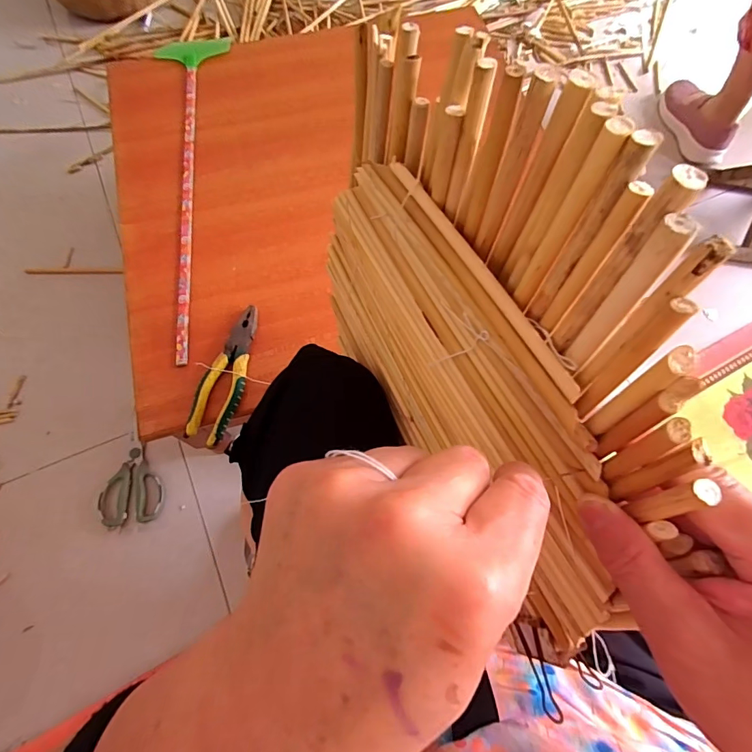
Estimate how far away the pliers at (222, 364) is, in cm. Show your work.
Edge pixels: (250, 305), (194, 436)
Actual size parallel to the image plane ≈ 18.5 cm
Apparent size = √((250 − 194)² + (436 − 305)²) = 142 px
Focal length ≈ 430 px
Distance from the camera = focal length × actual size ÷ apparent size = 430 × 18.5 ÷ 142 = 56.0 cm
